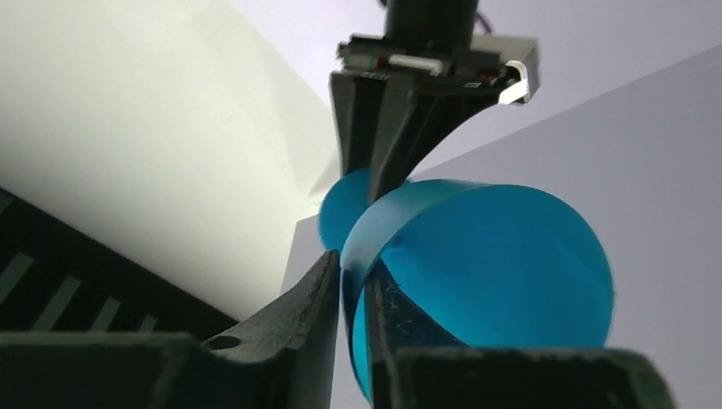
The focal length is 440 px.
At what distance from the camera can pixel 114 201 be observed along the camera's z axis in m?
1.187

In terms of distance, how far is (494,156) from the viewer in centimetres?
86.2

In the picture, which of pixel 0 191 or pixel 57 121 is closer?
pixel 57 121

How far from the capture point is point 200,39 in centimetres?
80.7

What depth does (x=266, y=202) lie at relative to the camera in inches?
44.11

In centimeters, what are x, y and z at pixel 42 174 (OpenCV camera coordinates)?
(-82.3, -7.8, 113.7)

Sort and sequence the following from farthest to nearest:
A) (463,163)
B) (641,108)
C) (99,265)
(99,265)
(463,163)
(641,108)

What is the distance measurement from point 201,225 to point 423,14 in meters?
1.098

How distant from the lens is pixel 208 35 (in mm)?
800

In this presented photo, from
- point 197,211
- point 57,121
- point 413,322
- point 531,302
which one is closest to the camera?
point 413,322

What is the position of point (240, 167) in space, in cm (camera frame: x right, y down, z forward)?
(-28.3, -8.8, 103.8)

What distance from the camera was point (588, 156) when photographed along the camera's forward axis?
0.725 meters

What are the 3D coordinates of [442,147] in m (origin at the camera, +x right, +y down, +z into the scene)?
(0.174, -0.120, 0.920)

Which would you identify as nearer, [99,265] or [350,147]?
[350,147]

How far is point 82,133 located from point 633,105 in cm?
114.5

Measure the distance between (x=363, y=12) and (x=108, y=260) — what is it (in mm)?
1098

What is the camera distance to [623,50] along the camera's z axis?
697 millimetres

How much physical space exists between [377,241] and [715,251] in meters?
0.611

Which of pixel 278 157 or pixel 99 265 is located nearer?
pixel 278 157

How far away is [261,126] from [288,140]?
0.065 m

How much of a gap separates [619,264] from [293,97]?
0.644 metres

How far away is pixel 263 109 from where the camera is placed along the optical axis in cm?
90.9

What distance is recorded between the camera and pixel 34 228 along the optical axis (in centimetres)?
122.0
